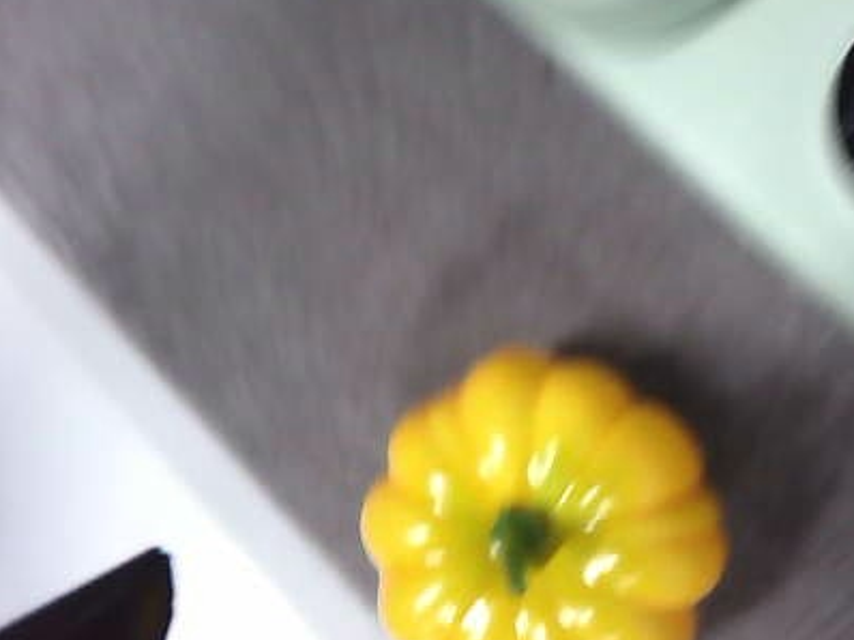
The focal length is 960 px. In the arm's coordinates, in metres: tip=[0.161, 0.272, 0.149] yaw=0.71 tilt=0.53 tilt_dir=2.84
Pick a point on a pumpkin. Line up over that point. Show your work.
Pumpkin: pixel (541, 529)
Going straight down, the gripper lands at: (649, 512)
Error right in the picture ≈ -0.022 m
Error up in the picture ≈ -0.005 m
Picture right, in the arm's axes = (cos(yaw), sin(yaw)) = (cos(0.71), sin(0.71)) = (0.758, 0.652)
Picture up, in the arm's axes = (-sin(yaw), cos(yaw)) = (-0.652, 0.758)
Move = error right · picture right + error up · picture up = -0.022 · (0.758, 0.652) + (-0.005) · (-0.652, 0.758) = (-0.013, -0.018) m
Goal = tip + move = (0.161, 0.272) + (-0.013, -0.018) = (0.148, 0.254) m
Length of the move = √((-0.013)² + (-0.018)²) = 0.022 m
Lined up before the move (within 0.02 m)? 0.022 ≥ 0.02, so no
